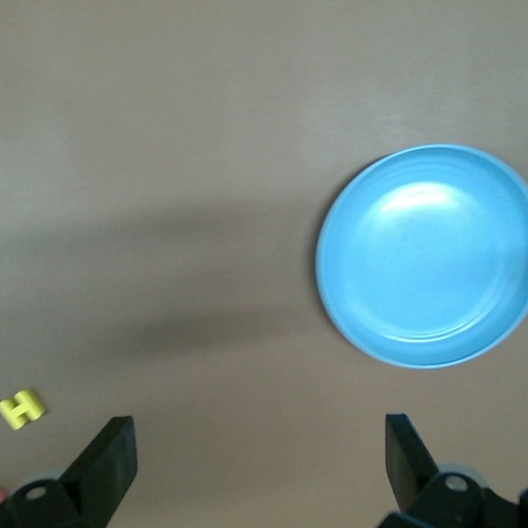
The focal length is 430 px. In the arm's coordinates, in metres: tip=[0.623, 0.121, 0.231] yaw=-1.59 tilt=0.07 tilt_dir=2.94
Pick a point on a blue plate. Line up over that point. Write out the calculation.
Blue plate: at (432, 250)
Spot straight below the gripper: (278, 282)
Gap right in the picture: about 0.140 m
Gap up in the picture: about 0.029 m
Picture right, in the arm's axes = (cos(yaw), sin(yaw)) = (cos(-1.59), sin(-1.59)) = (-0.019, -1.000)
Picture up, in the arm's axes = (-sin(yaw), cos(yaw)) = (1.000, -0.019)
Move = gap right * picture right + gap up * picture up = 0.140 * (-0.019, -1.000) + 0.029 * (1.000, -0.019) = (0.026, -0.141) m
Target = tip + move = (0.623, 0.121) + (0.026, -0.141) = (0.649, -0.020) m
Distance to move = sqrt(0.026^2 + (-0.141)^2) = 0.143 m
Lined up to begin with (within 0.02 m)? 0.143 >= 0.02, so no
